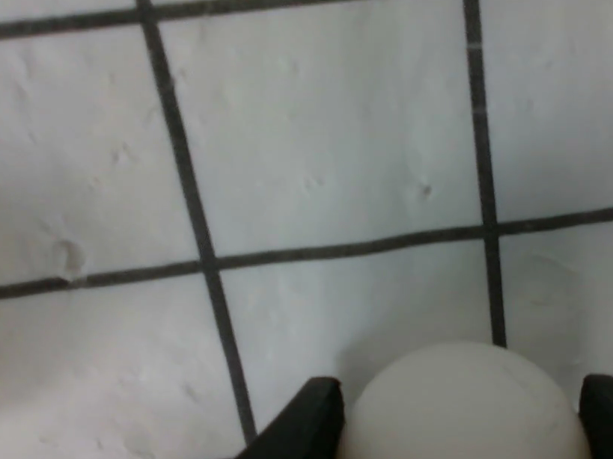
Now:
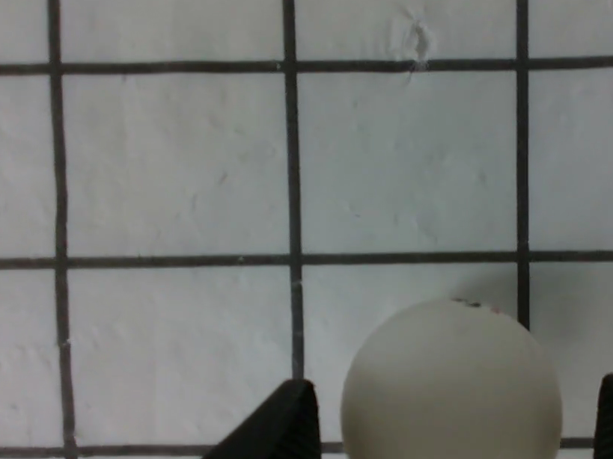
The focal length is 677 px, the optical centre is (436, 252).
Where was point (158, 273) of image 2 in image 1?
out of view
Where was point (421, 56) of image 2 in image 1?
[74, 272]
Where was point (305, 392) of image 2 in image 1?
on the gripper
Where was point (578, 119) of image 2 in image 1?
[291, 314]
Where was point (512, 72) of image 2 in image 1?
[198, 273]
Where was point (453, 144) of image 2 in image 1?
[146, 359]
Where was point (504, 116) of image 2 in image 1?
[201, 321]
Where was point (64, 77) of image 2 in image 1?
out of view
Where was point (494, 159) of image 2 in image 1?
[199, 369]
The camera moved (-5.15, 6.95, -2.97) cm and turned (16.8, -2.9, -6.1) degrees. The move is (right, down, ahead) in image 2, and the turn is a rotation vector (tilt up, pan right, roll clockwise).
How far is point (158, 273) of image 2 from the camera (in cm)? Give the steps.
Match in image 1: out of view, so can't triangulate
Estimated depth ≈ 14.1 cm
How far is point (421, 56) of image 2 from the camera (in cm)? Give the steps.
Match in image 1: (74, 272)
Lens distortion: small
With the camera's turn undone = (74, 272) rotated by (-16.8, 2.9, 6.1) degrees = (91, 436)
Parallax in y = 436 − 56 = 380 px
Pixels from centre = 436 − 252 = 184 px
Depth = (focal length × move down − pixels from centre × move ahead) ÷ parallax = (677 × 6.95 − 184 × (-2.97)) ÷ 380 = (4705.15 − (-546.48)) ÷ 380 = 5251.63 ÷ 380 = 13.8 cm
